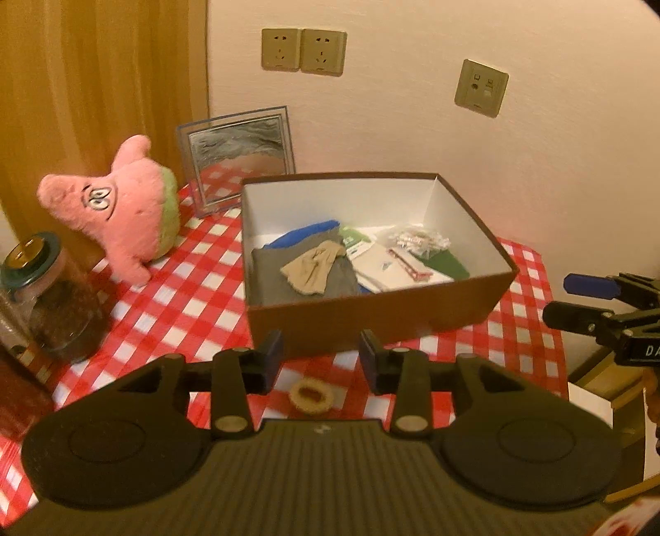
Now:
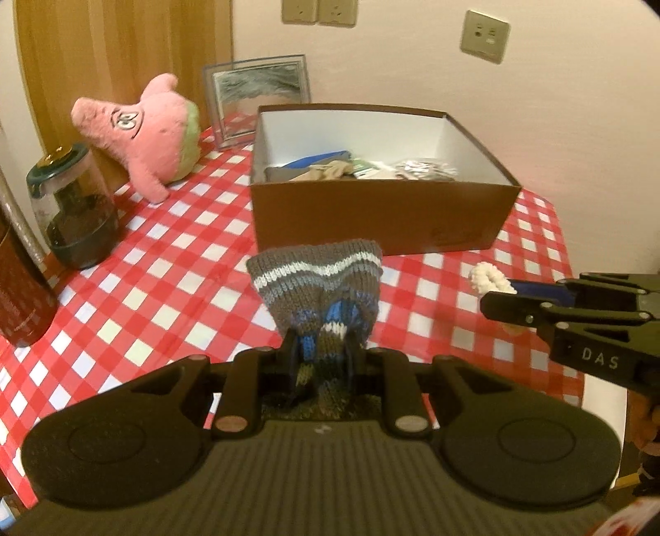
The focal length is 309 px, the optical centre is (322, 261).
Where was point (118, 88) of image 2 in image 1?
[86, 155]
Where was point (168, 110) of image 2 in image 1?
[144, 186]
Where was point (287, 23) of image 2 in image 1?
[267, 70]
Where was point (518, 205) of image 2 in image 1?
hidden
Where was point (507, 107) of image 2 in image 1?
[500, 163]
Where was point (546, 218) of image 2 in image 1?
[535, 274]
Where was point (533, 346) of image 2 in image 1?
hidden
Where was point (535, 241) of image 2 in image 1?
[525, 305]
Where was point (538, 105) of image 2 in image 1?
[531, 159]
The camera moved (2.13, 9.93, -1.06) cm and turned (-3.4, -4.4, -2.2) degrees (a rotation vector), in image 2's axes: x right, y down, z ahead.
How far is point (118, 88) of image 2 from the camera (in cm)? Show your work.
Same point in image 1: (86, 155)
Lens distortion: too large to triangulate
Depth ≈ 38.0 cm
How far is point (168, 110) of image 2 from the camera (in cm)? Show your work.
Same point in image 1: (144, 186)
Lens distortion: too large to triangulate
Depth ≈ 40.5 cm
